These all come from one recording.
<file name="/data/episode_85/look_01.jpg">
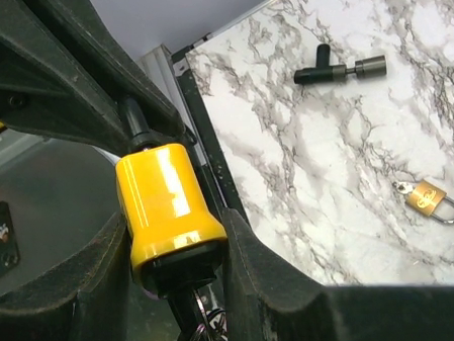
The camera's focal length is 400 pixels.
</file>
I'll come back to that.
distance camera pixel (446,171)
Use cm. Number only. 51.2
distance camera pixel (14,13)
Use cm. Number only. 12.5
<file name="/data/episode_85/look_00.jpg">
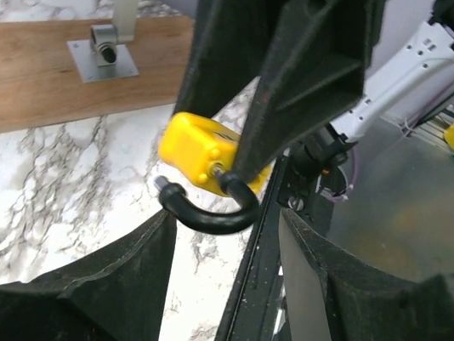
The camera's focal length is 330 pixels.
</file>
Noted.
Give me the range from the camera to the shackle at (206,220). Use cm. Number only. 11.2
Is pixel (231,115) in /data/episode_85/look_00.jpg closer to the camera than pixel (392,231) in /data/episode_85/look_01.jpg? no
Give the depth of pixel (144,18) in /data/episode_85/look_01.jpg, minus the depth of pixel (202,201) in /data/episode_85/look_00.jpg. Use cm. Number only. 13.7
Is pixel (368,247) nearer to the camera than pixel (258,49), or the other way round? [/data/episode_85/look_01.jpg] pixel (368,247)
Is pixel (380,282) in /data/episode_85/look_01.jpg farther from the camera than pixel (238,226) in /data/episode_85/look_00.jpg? yes
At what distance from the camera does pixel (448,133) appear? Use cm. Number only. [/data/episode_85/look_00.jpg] 86.2
